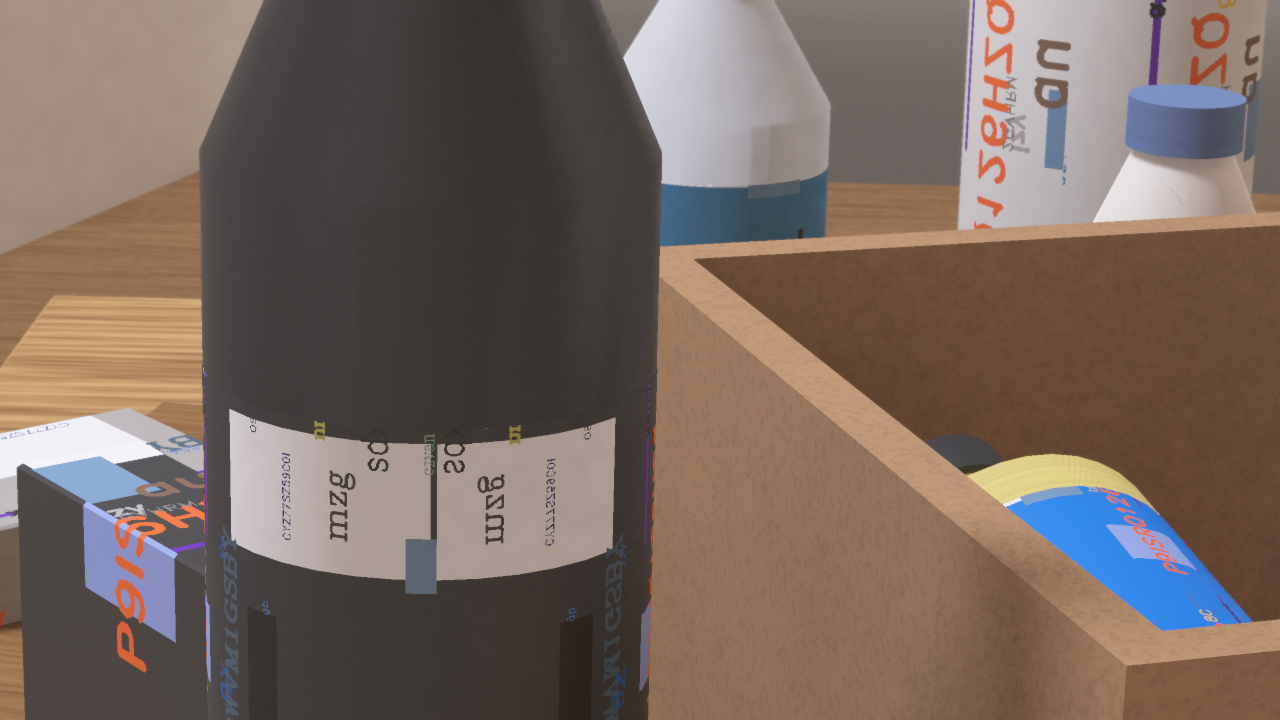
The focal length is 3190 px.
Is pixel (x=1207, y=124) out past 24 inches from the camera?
yes

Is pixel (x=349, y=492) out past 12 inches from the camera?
yes

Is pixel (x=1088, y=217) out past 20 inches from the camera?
yes

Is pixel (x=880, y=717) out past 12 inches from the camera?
yes

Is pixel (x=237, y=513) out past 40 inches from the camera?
no

